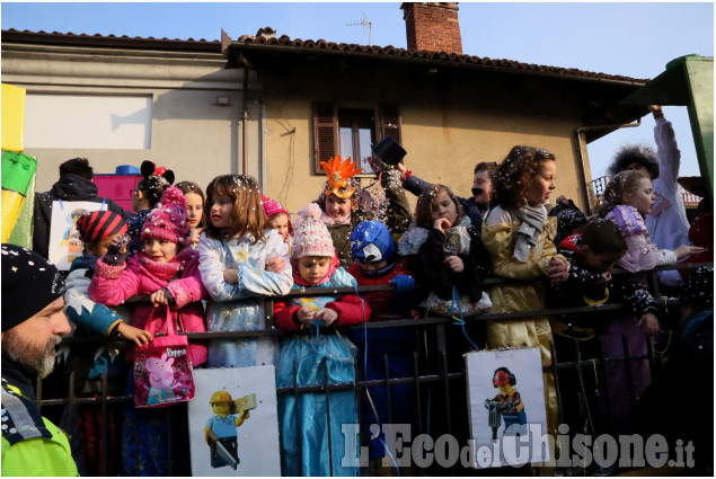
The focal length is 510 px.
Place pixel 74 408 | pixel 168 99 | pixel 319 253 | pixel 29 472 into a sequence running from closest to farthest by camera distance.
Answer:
pixel 29 472, pixel 74 408, pixel 319 253, pixel 168 99

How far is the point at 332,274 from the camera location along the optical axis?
10.9ft

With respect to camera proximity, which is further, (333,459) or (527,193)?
(527,193)

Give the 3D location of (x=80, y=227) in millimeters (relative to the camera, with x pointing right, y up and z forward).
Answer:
(-1798, 80, 3305)

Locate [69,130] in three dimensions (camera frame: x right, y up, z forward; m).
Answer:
(-5.59, 2.12, 9.87)

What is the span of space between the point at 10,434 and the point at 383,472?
2.06 metres

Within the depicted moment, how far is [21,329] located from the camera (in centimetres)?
191

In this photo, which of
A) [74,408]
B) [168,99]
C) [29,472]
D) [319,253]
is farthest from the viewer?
[168,99]

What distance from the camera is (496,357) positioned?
2.92 metres

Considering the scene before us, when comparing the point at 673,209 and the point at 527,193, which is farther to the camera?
the point at 673,209

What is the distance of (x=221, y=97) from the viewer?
1038 centimetres

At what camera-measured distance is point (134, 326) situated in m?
2.89

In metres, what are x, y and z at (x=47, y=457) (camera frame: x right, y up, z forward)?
(-0.99, -0.69, 1.62)

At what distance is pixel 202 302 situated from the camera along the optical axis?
307cm

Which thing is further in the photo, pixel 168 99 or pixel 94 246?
pixel 168 99

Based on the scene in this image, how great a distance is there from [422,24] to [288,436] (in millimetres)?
12580

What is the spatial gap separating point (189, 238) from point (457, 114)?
890 centimetres

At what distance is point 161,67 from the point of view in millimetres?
10344

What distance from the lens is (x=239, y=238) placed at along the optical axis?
3.18 m

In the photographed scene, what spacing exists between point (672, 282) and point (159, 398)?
12.1ft

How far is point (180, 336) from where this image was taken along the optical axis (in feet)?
8.96

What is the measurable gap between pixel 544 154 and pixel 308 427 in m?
2.31

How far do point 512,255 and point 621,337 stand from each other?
846 millimetres
